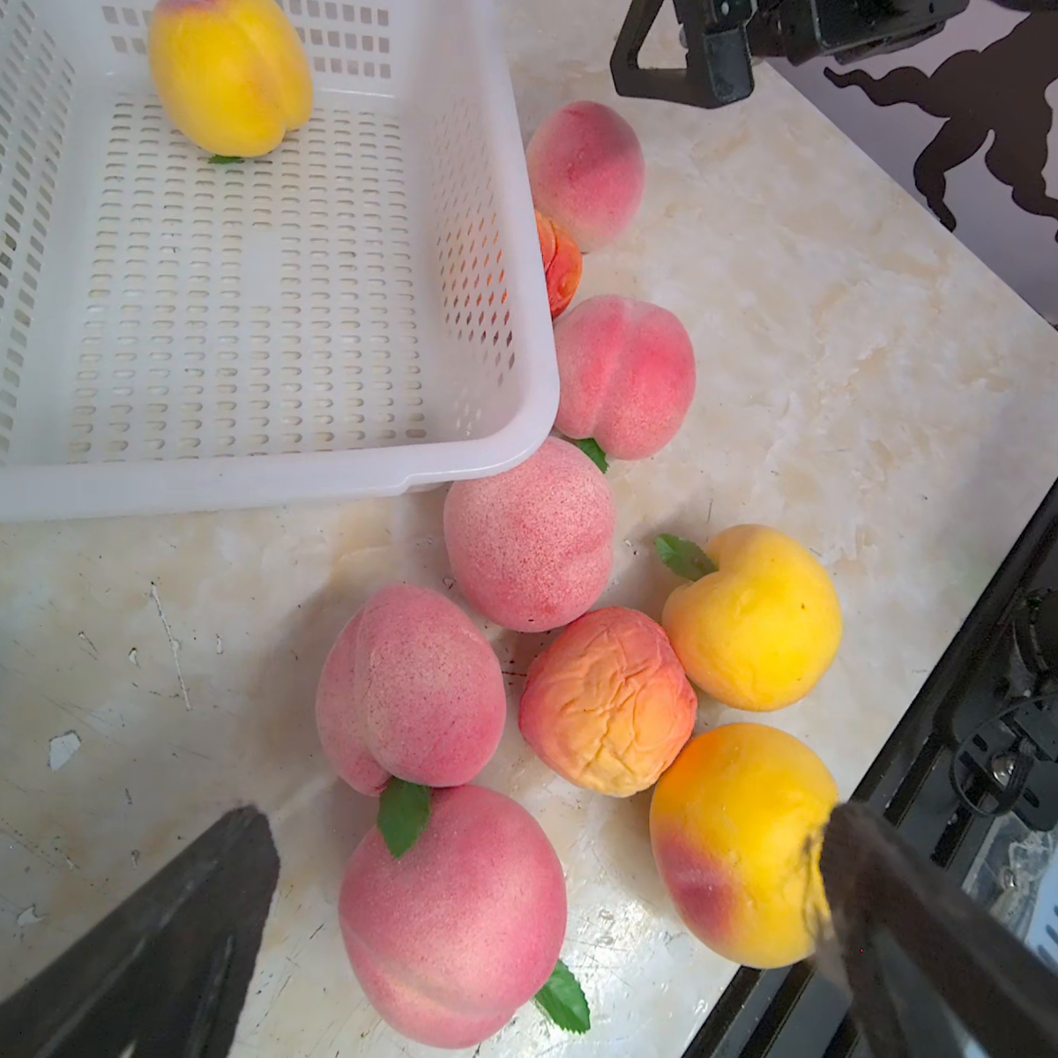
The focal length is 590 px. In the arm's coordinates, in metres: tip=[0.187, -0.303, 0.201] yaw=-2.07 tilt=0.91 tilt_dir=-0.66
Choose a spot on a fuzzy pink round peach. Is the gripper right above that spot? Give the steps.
Fuzzy pink round peach: at (413, 685)
Spot straight below the gripper: (469, 819)
Offset right in the image ~ -0.022 m
Offset up in the image ~ 0.040 m
Image right, in the arm's axes = (cos(yaw), sin(yaw)) = (cos(-2.07), sin(-2.07)) = (-0.479, -0.878)
Image up, in the arm's axes = (-sin(yaw), cos(yaw)) = (0.878, -0.479)
Move = offset right * image right + offset up * image up = -0.022 * (-0.479, -0.878) + 0.040 * (0.878, -0.479) = (0.046, 0.000) m
Goal = tip + move = (0.187, -0.303) + (0.046, 0.000) = (0.233, -0.303) m
Length of the move = sqrt(0.046**2 + 0.000**2) = 0.046 m
Lined up (within 0.02 m)? 0.046 >= 0.02, so no
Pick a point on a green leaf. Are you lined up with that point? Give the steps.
Green leaf: at (402, 821)
Spot straight below the gripper: (469, 819)
Offset right in the image ~ -0.022 m
Offset up in the image ~ -0.001 m
Image right, in the arm's axes = (cos(yaw), sin(yaw)) = (cos(-2.07), sin(-2.07)) = (-0.479, -0.878)
Image up, in the arm's axes = (-sin(yaw), cos(yaw)) = (0.878, -0.479)
Move = offset right * image right + offset up * image up = -0.022 * (-0.479, -0.878) + (-0.001) * (0.878, -0.479) = (0.010, 0.020) m
Goal = tip + move = (0.187, -0.303) + (0.010, 0.020) = (0.197, -0.283) m
Length of the move = sqrt(0.010**2 + 0.020**2) = 0.022 m
Lined up (within 0.02 m)? 0.022 >= 0.02, so no
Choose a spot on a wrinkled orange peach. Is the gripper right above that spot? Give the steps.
Wrinkled orange peach: at (607, 707)
Spot straight below the gripper: (469, 819)
Offset right in the image ~ 0.052 m
Offset up in the image ~ 0.036 m
Image right, in the arm's axes = (cos(yaw), sin(yaw)) = (cos(-2.07), sin(-2.07)) = (-0.479, -0.878)
Image up, in the arm's axes = (-sin(yaw), cos(yaw)) = (0.878, -0.479)
Move = offset right * image right + offset up * image up = 0.052 * (-0.479, -0.878) + 0.036 * (0.878, -0.479) = (0.007, -0.063) m
Goal = tip + move = (0.187, -0.303) + (0.007, -0.063) = (0.194, -0.366) m
Length of the move = sqrt(0.007**2 + (-0.063)**2) = 0.063 m
Lined up (within 0.02 m)? 0.063 >= 0.02, so no
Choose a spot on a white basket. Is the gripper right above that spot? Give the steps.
White basket: at (26, 317)
Spot straight below the gripper: (469, 819)
Offset right in the image ~ -0.218 m
Offset up in the image ~ 0.202 m
Image right, in the arm's axes = (cos(yaw), sin(yaw)) = (cos(-2.07), sin(-2.07)) = (-0.479, -0.878)
Image up, in the arm's axes = (-sin(yaw), cos(yaw)) = (0.878, -0.479)
Move = offset right * image right + offset up * image up = -0.218 * (-0.479, -0.878) + 0.202 * (0.878, -0.479) = (0.282, 0.095) m
Goal = tip + move = (0.187, -0.303) + (0.282, 0.095) = (0.469, -0.208) m
Length of the move = sqrt(0.282**2 + 0.095**2) = 0.298 m
Lined up (within 0.02 m)? 0.298 >= 0.02, so no
